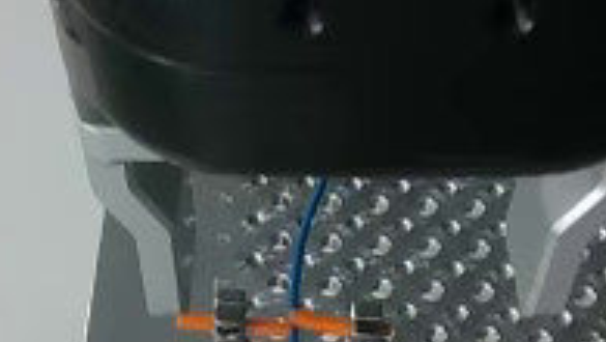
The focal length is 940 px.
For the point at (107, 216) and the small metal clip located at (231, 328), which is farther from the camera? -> My answer is the point at (107, 216).
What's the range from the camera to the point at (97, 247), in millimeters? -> Somewhere near 375mm.
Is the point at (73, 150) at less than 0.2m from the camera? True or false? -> False.
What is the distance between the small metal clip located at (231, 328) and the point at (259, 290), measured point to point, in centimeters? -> Around 18.9cm.
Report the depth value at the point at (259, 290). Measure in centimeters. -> 36.4cm or so.
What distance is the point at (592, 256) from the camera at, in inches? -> I'd estimate 15.0in.
